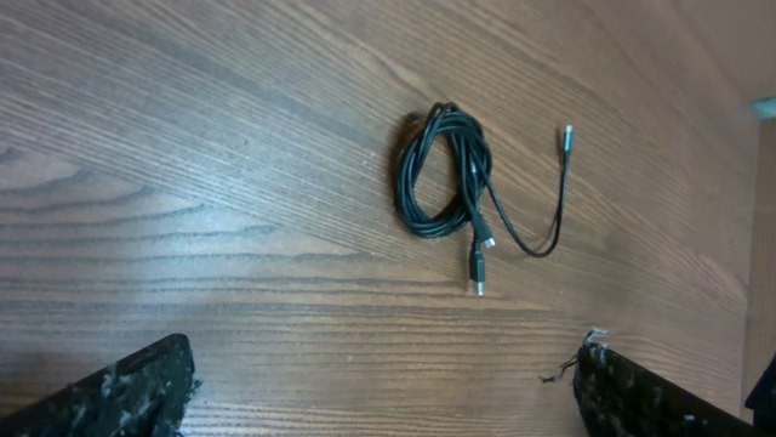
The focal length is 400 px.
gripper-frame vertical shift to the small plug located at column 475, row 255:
11.3 cm down
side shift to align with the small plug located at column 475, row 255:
7.8 cm right
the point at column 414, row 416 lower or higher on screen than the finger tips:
lower
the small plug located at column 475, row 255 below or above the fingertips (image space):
above
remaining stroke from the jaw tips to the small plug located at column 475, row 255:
23.2 cm
